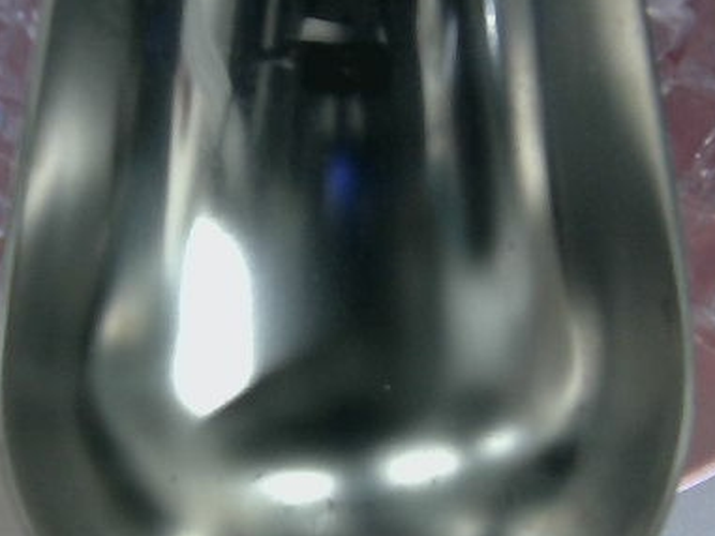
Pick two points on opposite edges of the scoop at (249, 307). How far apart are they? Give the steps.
Real size ≈ 9.8 cm
Edges: (4, 307), (684, 307)
Size in pixels = 684 - 4 = 680 px
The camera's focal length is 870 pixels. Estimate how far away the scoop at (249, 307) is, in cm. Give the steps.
Depth = focal length * real size / size in pixels = 870 * 9.8 / 680 = 12.5 cm
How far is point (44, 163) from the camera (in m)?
0.125
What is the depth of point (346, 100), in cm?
13.4
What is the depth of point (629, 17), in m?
0.129
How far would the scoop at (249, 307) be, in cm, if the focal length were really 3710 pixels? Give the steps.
Depth = focal length * real size / size in pixels = 3710 * 9.8 / 680 = 53.5 cm
